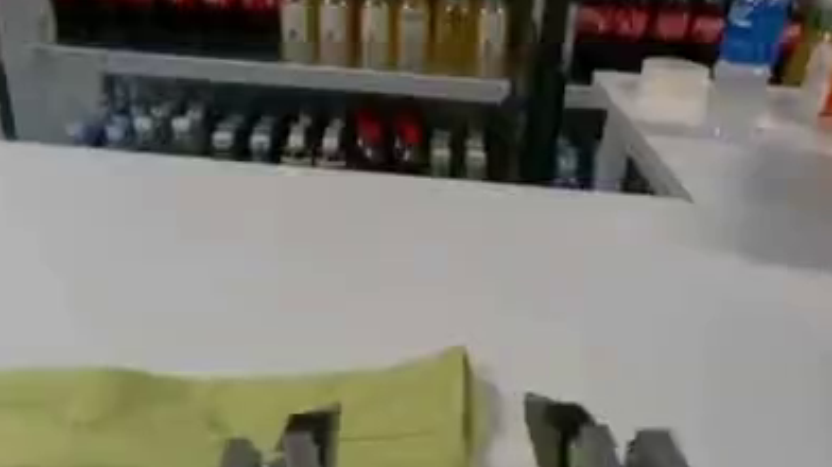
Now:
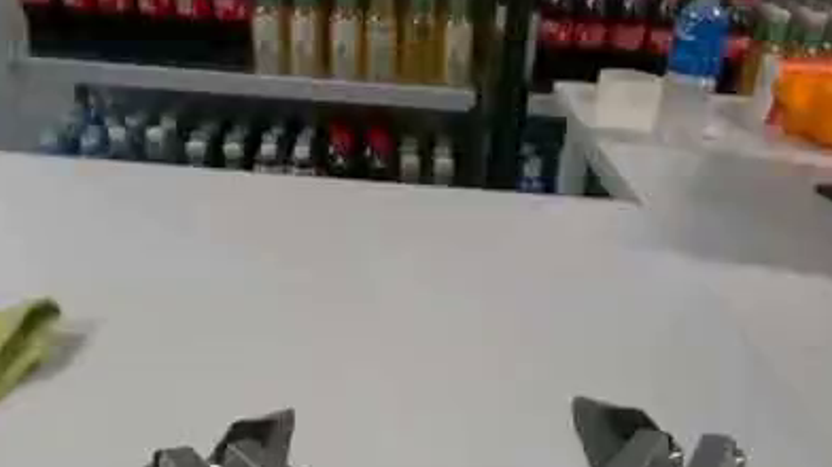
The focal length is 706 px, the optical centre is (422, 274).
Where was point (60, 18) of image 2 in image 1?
[86, 5]
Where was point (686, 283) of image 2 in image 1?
[750, 290]
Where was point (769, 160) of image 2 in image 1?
[829, 155]
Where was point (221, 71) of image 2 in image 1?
[249, 60]
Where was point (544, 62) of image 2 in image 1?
[582, 52]
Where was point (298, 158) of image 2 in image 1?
[326, 150]
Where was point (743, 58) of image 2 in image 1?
[796, 46]
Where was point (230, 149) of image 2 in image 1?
[257, 141]
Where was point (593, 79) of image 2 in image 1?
[636, 69]
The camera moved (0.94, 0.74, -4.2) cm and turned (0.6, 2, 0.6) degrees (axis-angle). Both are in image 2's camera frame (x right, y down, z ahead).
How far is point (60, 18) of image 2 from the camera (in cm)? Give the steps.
Same point in image 1: (86, 5)
Lens distortion: small
Corrected for the turn = (86, 5) rotated by (-0.6, -2, -0.6) degrees = (54, 13)
Disparity in x = 54 - 60 = -6 px, too small to triangulate
Depth ≈ 132.4 cm
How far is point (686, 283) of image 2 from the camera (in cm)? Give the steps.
Same point in image 1: (750, 290)
Lens distortion: small
Corrected for the turn = (750, 290) rotated by (-0.6, -2, -0.6) degrees = (721, 294)
Disparity in x = 721 - 686 = 35 px
Pixels from centre = 721 - 422 = 299 px
Depth = (focal length * move right - pixels from centre * move ahead) / disparity = (706 * 0.94 - 299 * (-4.2)) / 35 = (663.64 - (-1255.8)) / 35 = 1919.44 / 35 = 54.8 cm
